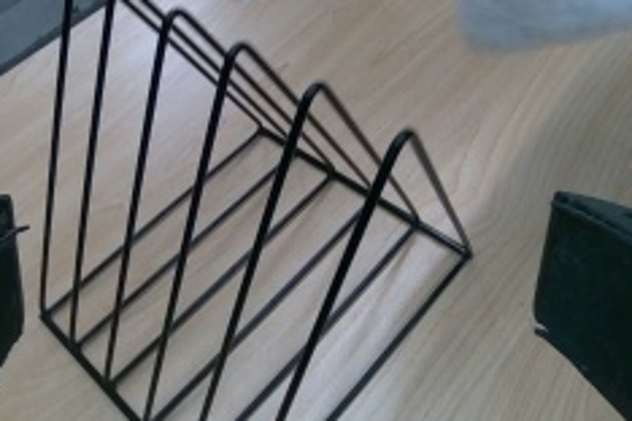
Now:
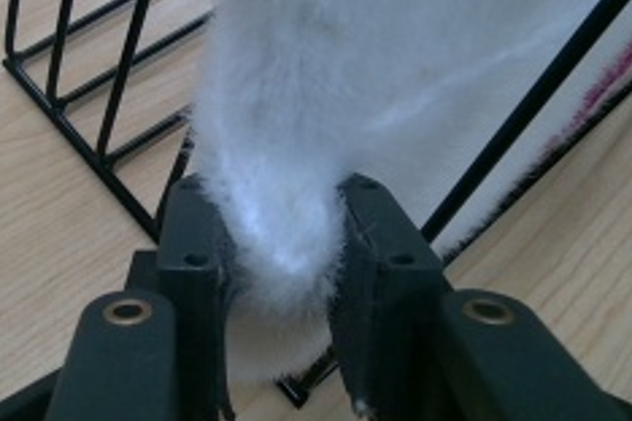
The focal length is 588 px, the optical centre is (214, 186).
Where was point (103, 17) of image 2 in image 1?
[101, 271]
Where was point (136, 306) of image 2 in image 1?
on the gripper
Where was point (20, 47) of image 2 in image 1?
[49, 303]
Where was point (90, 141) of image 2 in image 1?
[99, 368]
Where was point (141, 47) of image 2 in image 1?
[127, 293]
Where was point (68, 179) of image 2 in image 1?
[89, 397]
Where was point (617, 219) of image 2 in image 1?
[432, 388]
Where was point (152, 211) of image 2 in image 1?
[142, 415]
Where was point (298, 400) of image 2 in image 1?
out of view
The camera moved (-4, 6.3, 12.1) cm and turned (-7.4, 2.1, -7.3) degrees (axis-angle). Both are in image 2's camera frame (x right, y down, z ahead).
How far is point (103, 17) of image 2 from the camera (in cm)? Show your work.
Same point in image 1: (101, 271)
Lens distortion: small
Without the rotation = (101, 271) rotated by (7.4, -2.1, 7.3) degrees = (75, 179)
Shift in y = 179 - 17 = 162 px
Pixels from centre = 179 - 186 = -7 px
Depth = (focal length × move down - pixels from centre × move ahead) / shift = (588 × 6.3 - (-7) × 12.1) / 162 = (3704.4 - (-84.7)) / 162 = 3789.1 / 162 = 23.4 cm
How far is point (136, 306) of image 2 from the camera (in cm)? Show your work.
Same point in image 1: it moves with the camera, so can't triangulate
Depth ≈ 6.9 cm
